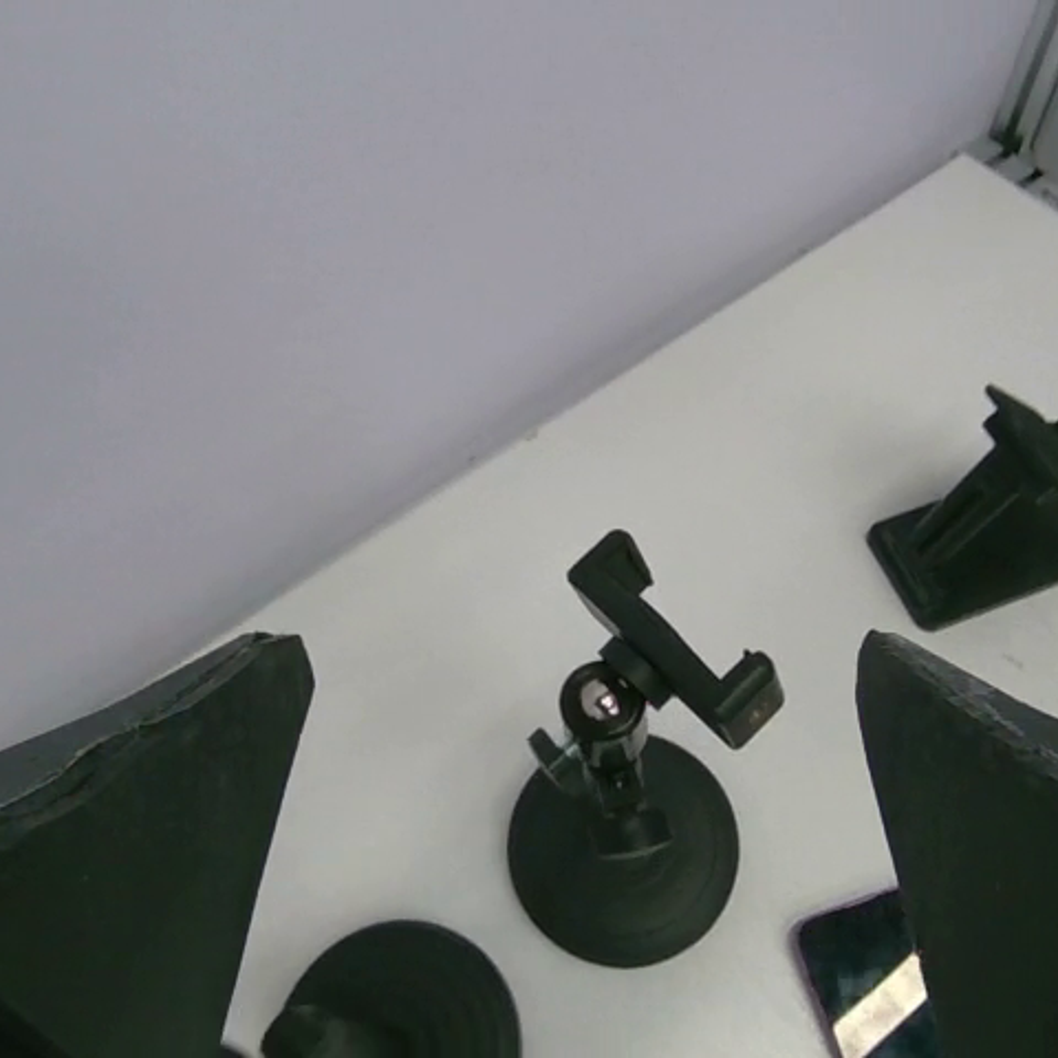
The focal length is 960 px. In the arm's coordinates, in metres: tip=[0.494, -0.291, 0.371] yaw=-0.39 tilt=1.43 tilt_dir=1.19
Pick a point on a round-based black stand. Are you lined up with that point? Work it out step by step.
Round-based black stand: pixel (622, 909)
Where the gripper would land if it went straight down: (618, 976)
Error right in the picture ≈ 0.003 m
Error up in the picture ≈ 0.027 m
Picture right, in the arm's axes = (cos(yaw), sin(yaw)) = (cos(-0.39), sin(-0.39)) = (0.925, -0.380)
Picture up, in the arm's axes = (-sin(yaw), cos(yaw)) = (0.380, 0.925)
Move = error right × picture right + error up × picture up = 0.003 × (0.925, -0.380) + 0.027 × (0.380, 0.925) = (0.013, 0.024) m
Target = tip + move = (0.494, -0.291) + (0.013, 0.024) = (0.507, -0.267) m
Distance to move = √(0.013² + 0.024²) = 0.027 m
Lined up (within 0.02 m)? 0.027 ≥ 0.02, so no
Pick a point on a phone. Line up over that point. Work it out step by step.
Phone: pixel (862, 968)
Where the gripper would land if it went straight down: (618, 976)
Error right in the picture ≈ 0.113 m
Error up in the picture ≈ 0.002 m
Picture right, in the arm's axes = (cos(yaw), sin(yaw)) = (cos(-0.39), sin(-0.39)) = (0.925, -0.380)
Picture up, in the arm's axes = (-sin(yaw), cos(yaw)) = (0.380, 0.925)
Move = error right × picture right + error up × picture up = 0.113 × (0.925, -0.380) + 0.002 × (0.380, 0.925) = (0.105, -0.041) m
Target = tip + move = (0.494, -0.291) + (0.105, -0.041) = (0.599, -0.332) m
Distance to move = √(0.105² + (-0.041)²) = 0.113 m
Lined up before moving (within 0.02 m)? 0.113 ≥ 0.02, so no
